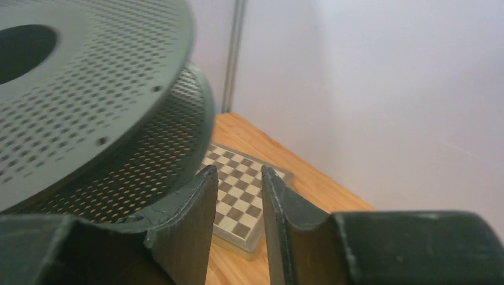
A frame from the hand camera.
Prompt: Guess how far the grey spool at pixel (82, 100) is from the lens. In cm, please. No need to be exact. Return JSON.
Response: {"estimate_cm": 11}

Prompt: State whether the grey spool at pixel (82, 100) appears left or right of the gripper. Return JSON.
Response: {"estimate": "left"}

